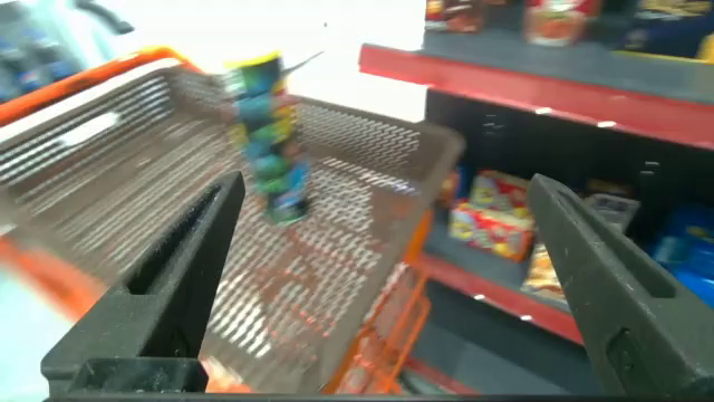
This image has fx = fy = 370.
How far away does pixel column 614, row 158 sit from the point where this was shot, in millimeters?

661 mm.

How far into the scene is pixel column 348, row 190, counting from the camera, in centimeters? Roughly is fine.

49 cm.

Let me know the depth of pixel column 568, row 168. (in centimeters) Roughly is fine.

72 cm.

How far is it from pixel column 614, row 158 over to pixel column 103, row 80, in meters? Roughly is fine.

0.90 m.

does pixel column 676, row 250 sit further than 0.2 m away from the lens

Yep.

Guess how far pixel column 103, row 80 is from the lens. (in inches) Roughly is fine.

24 in.

